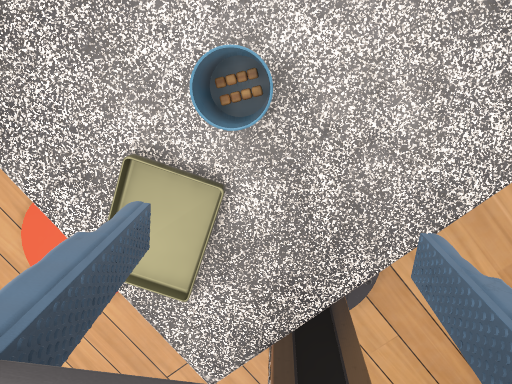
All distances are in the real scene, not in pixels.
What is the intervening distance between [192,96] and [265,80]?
0.127 metres

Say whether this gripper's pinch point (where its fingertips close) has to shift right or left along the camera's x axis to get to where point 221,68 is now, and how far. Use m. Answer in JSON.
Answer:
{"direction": "left", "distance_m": 0.056}

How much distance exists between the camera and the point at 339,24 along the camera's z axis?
52.6cm

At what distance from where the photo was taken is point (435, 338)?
1.492 meters

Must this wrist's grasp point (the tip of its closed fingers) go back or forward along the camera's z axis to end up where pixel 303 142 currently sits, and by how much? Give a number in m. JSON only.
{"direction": "forward", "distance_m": 0.359}

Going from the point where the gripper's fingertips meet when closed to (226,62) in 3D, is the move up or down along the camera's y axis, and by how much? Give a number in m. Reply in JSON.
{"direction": "up", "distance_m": 0.187}

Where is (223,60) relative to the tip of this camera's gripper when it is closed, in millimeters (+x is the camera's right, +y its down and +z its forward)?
(-54, -189, 328)

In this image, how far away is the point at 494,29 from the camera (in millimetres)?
518

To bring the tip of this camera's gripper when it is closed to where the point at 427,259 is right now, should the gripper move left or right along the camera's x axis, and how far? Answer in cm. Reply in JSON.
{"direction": "right", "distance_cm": 6.4}

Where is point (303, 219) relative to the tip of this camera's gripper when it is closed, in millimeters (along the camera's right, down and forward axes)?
(54, 15, 387)

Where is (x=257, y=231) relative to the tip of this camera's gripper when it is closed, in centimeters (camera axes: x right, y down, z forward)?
(-1.0, 3.2, 39.5)

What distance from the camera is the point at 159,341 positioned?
155.1 cm

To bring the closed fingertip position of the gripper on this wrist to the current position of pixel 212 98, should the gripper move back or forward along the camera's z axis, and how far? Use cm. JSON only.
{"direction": "forward", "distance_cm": 34.1}

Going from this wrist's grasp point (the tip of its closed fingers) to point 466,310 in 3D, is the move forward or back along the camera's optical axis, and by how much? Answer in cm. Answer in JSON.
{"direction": "back", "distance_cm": 5.7}

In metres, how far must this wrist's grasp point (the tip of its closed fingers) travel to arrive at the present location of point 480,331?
0.093

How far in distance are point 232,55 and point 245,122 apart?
9.9 centimetres

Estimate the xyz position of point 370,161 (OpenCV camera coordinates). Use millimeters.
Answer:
(153, -41, 568)

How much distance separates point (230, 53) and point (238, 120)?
0.257 feet

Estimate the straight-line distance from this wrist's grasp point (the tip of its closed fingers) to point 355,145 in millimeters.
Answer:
386

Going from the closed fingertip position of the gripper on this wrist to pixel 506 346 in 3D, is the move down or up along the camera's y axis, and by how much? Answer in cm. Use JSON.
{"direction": "down", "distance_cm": 2.1}
